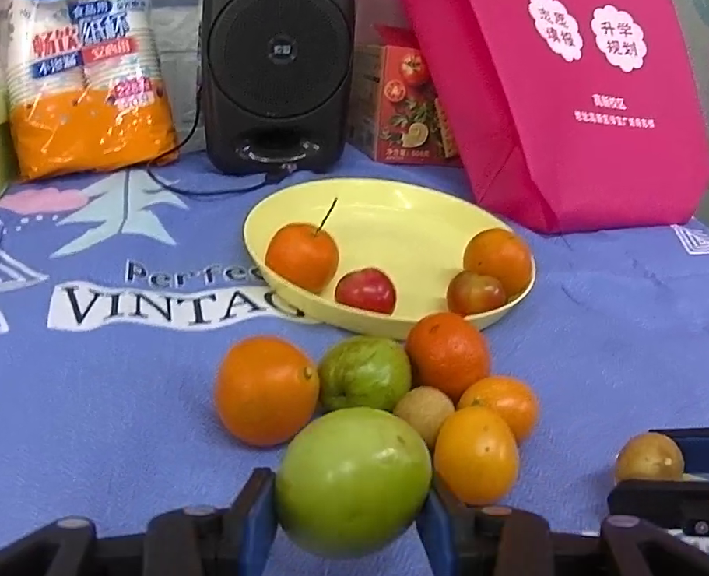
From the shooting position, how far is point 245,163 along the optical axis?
48.5 cm

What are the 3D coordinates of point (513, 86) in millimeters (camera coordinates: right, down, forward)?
(122, -158, 418)

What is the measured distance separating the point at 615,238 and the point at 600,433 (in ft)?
0.87

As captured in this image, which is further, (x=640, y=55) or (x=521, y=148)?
(x=640, y=55)

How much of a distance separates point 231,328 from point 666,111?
0.49m

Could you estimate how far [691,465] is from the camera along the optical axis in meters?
0.19

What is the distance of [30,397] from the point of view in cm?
22.3

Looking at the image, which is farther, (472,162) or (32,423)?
(472,162)

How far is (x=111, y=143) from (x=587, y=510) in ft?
1.47

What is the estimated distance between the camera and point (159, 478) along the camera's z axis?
7.72 inches

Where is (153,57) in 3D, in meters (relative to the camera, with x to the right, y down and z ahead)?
(-0.177, -0.210, 0.469)

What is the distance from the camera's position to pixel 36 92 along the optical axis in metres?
0.42

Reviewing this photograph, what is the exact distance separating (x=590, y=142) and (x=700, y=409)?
10.86 inches

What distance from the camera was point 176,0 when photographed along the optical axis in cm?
51.0

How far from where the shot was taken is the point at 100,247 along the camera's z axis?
13.49 inches

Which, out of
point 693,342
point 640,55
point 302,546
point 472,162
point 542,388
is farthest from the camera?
point 640,55

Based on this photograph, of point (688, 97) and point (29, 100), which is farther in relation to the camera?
point (688, 97)

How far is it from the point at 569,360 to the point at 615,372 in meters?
0.03

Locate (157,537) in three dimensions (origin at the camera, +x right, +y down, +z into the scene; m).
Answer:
(-0.033, 0.041, 0.086)

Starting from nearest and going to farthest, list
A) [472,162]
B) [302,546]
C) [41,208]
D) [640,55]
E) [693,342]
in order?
1. [302,546]
2. [693,342]
3. [41,208]
4. [472,162]
5. [640,55]

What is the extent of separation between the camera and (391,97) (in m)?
0.51

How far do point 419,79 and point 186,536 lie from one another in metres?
0.49

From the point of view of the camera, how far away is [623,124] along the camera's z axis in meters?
0.49
